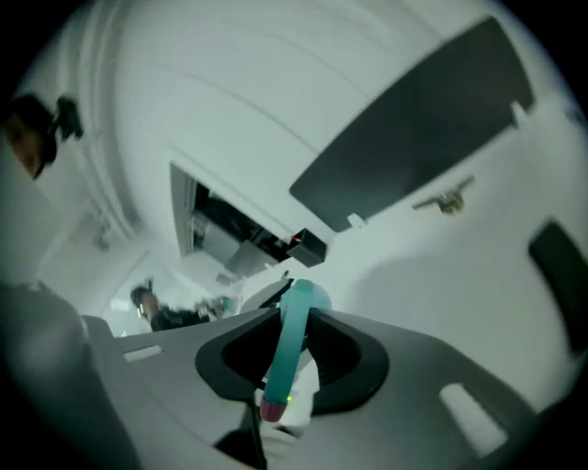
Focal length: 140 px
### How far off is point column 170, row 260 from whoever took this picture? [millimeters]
About 1860 mm

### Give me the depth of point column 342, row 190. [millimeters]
About 357 mm

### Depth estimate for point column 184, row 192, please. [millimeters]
About 1030 mm

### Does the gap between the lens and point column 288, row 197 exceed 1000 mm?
No

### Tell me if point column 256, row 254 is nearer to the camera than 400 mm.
No

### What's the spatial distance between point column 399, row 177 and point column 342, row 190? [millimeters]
About 153 mm

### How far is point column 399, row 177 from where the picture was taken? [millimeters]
About 284 mm

